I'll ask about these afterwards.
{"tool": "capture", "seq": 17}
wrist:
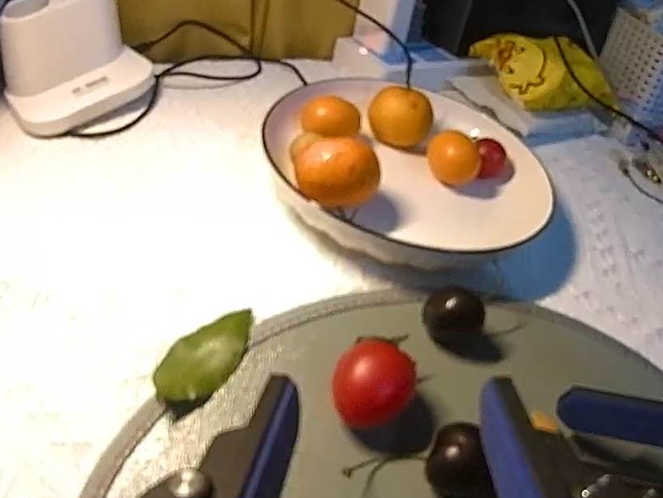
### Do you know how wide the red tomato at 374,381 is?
about 3.4 centimeters

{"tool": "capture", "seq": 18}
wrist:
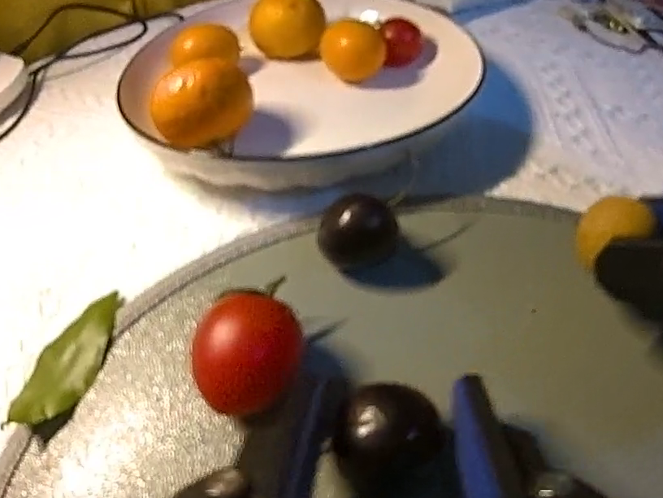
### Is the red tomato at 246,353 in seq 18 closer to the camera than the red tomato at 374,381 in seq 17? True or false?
true

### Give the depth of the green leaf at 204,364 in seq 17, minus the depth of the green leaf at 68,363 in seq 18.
4.6 centimeters

